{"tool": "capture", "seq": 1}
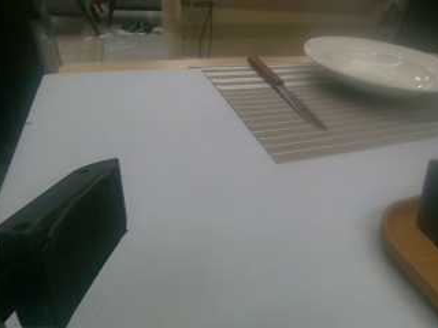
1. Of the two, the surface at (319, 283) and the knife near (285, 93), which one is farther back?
The knife near (285, 93).
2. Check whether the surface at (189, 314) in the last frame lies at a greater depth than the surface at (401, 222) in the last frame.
No.
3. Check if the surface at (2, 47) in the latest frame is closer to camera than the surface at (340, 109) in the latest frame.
No.
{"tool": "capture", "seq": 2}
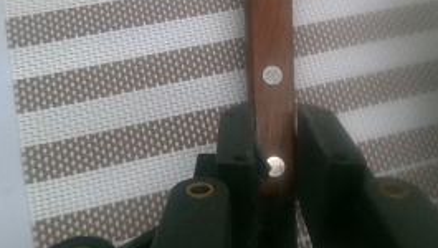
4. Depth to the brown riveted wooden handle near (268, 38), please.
Approx. 10.2 centimeters.
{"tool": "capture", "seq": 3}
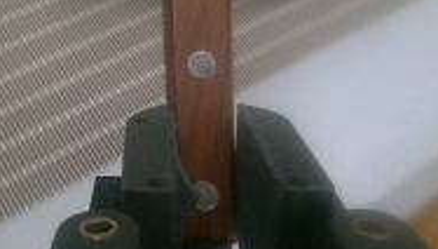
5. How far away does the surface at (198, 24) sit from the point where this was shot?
Approx. 10.2 centimeters.
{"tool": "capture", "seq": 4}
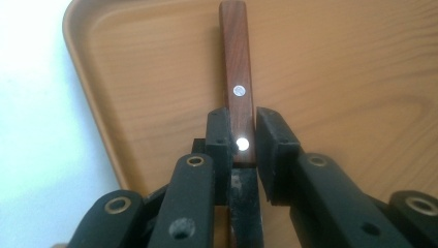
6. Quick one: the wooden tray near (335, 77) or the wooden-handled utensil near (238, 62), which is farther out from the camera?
The wooden tray.
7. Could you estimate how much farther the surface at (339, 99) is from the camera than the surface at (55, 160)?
Approx. 5.3 centimeters.
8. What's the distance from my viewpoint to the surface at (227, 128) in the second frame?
Approx. 9.1 centimeters.
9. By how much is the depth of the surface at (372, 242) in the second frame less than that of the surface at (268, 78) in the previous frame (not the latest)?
16.0 centimeters.
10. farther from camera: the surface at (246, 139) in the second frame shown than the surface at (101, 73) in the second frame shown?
No.
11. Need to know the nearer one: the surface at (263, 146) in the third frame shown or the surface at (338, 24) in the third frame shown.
The surface at (263, 146) in the third frame shown.
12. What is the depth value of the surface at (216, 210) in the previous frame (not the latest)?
Approx. 10.1 centimeters.
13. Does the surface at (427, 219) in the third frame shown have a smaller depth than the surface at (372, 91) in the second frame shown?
No.
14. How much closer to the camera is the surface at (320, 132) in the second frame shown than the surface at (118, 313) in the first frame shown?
5.9 centimeters.
